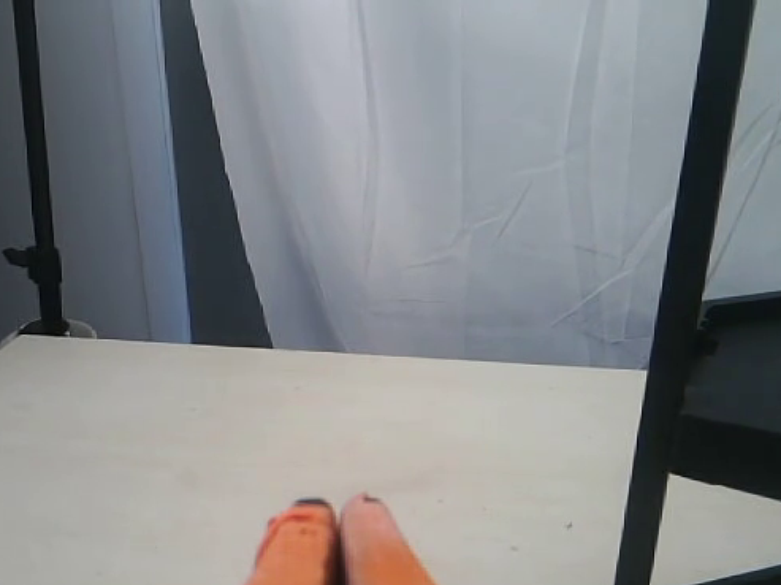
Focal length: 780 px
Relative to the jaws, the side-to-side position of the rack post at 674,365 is 10.5 centimeters to the right.
